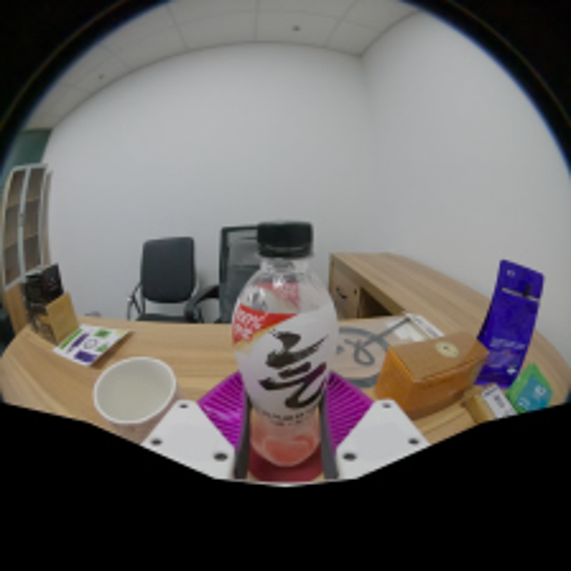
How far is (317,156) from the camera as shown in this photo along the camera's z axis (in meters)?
1.336

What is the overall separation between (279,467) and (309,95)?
6.133ft

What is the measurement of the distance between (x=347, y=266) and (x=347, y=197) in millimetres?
760

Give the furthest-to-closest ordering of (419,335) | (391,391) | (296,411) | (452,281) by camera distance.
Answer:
(452,281) → (419,335) → (391,391) → (296,411)

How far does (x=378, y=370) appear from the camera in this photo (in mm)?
296

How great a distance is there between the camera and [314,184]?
1.396 m

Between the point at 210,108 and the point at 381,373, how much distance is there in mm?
1760

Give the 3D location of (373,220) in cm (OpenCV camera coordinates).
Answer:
(64.3, -47.2, 150.7)

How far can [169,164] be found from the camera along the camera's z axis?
1.234 metres

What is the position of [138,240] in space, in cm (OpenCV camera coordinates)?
(-109.0, -32.5, 136.8)

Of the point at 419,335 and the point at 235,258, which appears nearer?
the point at 419,335

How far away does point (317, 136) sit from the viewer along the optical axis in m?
1.288

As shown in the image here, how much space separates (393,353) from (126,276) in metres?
1.843

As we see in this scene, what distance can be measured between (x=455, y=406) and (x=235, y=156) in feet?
5.224

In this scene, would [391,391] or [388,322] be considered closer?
[391,391]

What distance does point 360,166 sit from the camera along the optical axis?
1.379 m

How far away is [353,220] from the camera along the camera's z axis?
1.495 metres

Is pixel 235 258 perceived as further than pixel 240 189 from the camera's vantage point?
No

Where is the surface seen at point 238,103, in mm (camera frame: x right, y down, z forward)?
(-337, -1284, 1148)

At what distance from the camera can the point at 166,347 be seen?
13.57 inches

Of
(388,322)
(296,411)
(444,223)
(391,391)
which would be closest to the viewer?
(296,411)

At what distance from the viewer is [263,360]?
3.90 inches

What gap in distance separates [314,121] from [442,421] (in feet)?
5.578
